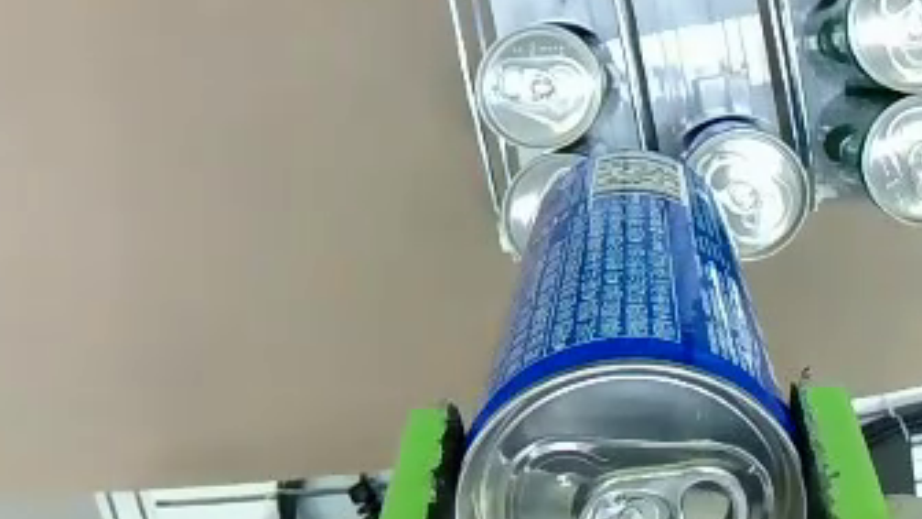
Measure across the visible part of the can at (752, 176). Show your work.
Actual size ~ 5.3 cm
Edges: (720, 119), (787, 239)
Size in pixels = sqrt((787 - 720)**2 + (239 - 119)**2) = 137 px
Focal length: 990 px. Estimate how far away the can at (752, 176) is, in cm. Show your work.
Distance = focal length * actual size / size in pixels = 990 * 5.3 / 137 = 38.3 cm
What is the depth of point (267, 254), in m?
0.55
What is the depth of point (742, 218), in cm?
37.9
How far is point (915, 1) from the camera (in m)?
0.36
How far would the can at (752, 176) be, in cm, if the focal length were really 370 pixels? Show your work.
Distance = focal length * actual size / size in pixels = 370 * 5.3 / 137 = 14.3 cm
